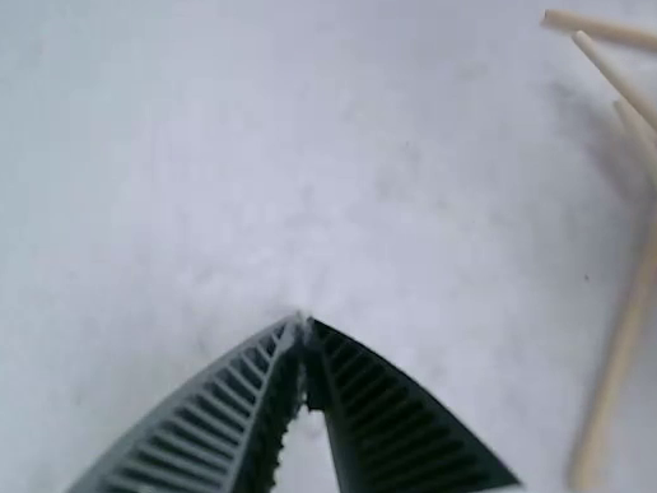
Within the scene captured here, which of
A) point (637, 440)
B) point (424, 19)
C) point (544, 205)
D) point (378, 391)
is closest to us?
point (378, 391)

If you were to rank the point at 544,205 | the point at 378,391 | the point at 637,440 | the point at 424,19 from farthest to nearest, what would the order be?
the point at 424,19 > the point at 544,205 > the point at 637,440 > the point at 378,391

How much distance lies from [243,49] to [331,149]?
0.08 meters

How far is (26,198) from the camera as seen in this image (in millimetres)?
279

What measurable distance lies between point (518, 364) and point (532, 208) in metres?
0.05

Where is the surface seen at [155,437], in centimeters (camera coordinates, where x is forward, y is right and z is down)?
(9.4, -2.7, 3.0)

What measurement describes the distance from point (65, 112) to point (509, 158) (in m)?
0.22

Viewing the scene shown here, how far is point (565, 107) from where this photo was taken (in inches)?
8.19

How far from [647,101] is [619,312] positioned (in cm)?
7.7

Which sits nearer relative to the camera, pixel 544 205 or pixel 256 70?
pixel 544 205

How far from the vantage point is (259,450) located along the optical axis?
0.321ft

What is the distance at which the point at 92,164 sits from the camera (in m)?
0.27

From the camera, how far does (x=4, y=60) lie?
32.8cm

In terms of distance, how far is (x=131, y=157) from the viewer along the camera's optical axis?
0.877 ft

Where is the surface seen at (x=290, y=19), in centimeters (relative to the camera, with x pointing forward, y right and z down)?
(27.0, -1.8, -10.8)

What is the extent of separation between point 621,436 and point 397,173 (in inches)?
4.47

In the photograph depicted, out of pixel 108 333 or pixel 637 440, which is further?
pixel 108 333

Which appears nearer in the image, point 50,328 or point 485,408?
point 485,408

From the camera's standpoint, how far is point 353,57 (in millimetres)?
249

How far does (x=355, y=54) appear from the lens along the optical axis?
0.25m

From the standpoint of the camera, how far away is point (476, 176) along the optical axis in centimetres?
20.9

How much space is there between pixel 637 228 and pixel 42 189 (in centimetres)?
25.5

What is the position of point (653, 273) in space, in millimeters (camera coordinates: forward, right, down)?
(177, 101, 8)
